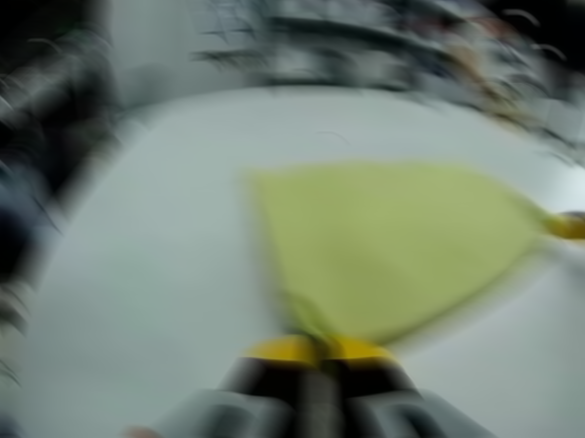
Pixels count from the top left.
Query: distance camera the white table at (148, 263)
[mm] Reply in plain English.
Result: I'd estimate 180 mm.
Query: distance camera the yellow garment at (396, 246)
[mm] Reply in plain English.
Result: The depth is 173 mm.
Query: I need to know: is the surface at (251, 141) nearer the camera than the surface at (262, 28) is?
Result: yes
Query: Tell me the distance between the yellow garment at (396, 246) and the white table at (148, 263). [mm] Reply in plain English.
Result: I get 208 mm.
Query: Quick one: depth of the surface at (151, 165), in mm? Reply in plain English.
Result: Close to 331 mm.
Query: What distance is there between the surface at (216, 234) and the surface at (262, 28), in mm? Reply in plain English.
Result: About 2539 mm apart.
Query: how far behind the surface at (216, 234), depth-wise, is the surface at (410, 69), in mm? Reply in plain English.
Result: I'd say 2084 mm.
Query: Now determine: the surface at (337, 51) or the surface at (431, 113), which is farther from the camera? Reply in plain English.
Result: Probably the surface at (337, 51).
